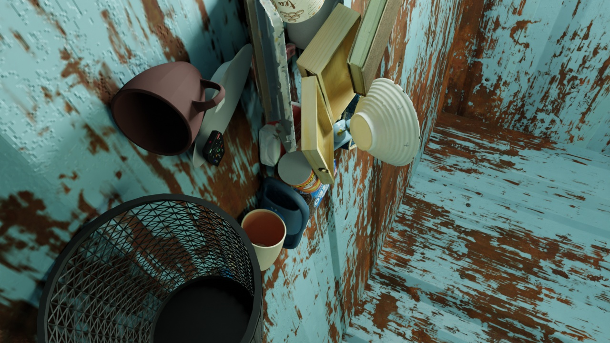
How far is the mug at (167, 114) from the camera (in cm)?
46.4
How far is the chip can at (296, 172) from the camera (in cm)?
87.9
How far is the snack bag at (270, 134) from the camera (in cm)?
80.5
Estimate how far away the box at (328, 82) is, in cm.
79.0
